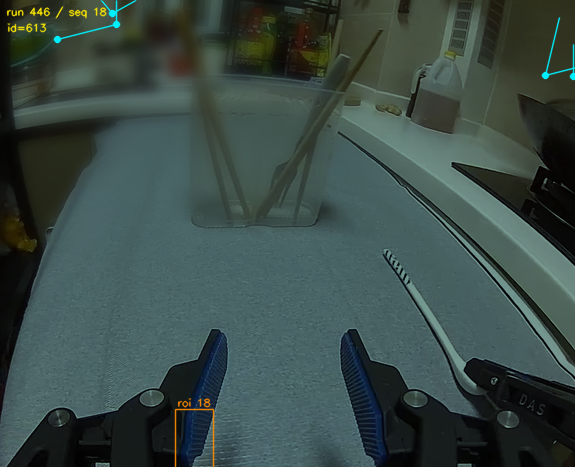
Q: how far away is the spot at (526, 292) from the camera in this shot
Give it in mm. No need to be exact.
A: 301
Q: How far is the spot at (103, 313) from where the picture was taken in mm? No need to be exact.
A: 214
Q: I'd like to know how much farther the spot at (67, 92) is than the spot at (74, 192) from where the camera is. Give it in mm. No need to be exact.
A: 546
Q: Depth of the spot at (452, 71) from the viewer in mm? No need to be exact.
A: 760
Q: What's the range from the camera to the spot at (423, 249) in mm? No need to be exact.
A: 358
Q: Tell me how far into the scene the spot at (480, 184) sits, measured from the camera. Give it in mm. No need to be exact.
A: 460
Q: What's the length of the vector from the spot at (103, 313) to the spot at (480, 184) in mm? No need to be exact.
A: 539
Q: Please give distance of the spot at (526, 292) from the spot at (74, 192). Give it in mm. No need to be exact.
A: 599
